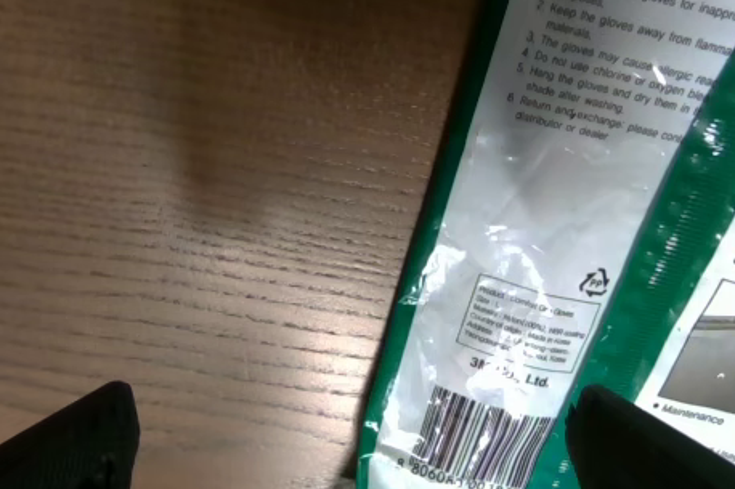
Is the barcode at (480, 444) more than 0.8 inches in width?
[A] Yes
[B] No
A
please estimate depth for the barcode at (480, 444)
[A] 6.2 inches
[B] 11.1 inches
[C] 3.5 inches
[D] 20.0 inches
A
